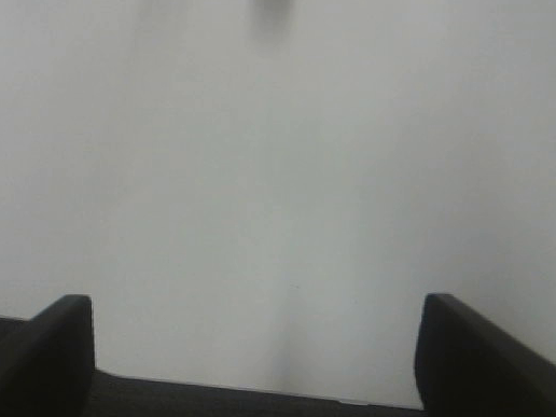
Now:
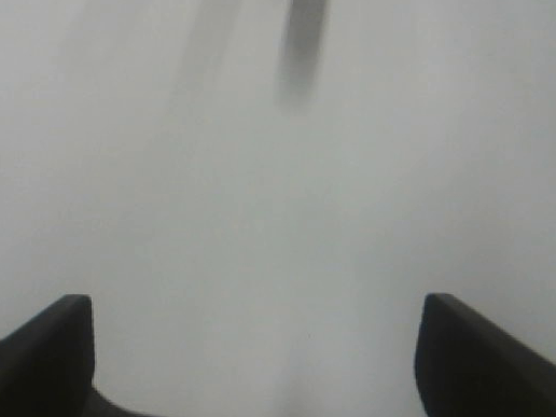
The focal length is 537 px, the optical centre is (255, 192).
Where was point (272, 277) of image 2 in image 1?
[257, 230]
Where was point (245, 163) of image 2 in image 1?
[221, 112]
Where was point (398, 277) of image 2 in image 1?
[386, 220]
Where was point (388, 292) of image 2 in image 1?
[377, 236]
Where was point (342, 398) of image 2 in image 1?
[334, 345]
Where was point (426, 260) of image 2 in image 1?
[414, 200]
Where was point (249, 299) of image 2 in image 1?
[236, 254]
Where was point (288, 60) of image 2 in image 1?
out of view
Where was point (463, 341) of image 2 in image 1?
on the gripper
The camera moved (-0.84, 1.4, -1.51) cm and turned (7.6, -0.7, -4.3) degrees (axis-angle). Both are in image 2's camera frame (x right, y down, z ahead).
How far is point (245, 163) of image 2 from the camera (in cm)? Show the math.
In image 1: (221, 112)
Lens distortion: small
With the camera's turn undone = (221, 112) rotated by (-7.6, 0.7, 4.3) degrees = (231, 182)
Shift in y = 182 - 163 = 19 px
Pixels from centre = 182 - 192 = -10 px
Depth = (focal length · move down - pixels from centre · move ahead) / shift = (537 · 1.4 - (-10) · (-1.51)) / 19 = (751.8 - 15.1) / 19 = 736.7 / 19 = 38.8 cm
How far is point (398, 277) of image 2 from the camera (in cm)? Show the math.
In image 1: (386, 220)
Lens distortion: small
With the camera's turn undone = (386, 220) rotated by (-7.6, 0.7, 4.3) degrees = (390, 303)
Shift in y = 303 - 277 = 26 px
Pixels from centre = 303 - 192 = 111 px
Depth = (focal length · move down - pixels from centre · move ahead) / shift = (537 · 1.4 - 111 · (-1.51)) / 26 = (751.8 - (-167.61)) / 26 = 919.41 / 26 = 35.4 cm
